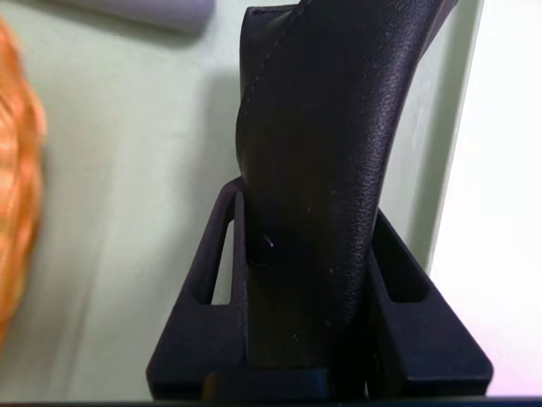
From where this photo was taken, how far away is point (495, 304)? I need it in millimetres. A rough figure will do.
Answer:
180 millimeters.
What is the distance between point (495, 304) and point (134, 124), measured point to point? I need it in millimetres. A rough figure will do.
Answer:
192 millimeters.
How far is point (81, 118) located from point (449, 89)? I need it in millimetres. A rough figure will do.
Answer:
171 millimeters.
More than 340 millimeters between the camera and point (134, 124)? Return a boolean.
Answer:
False
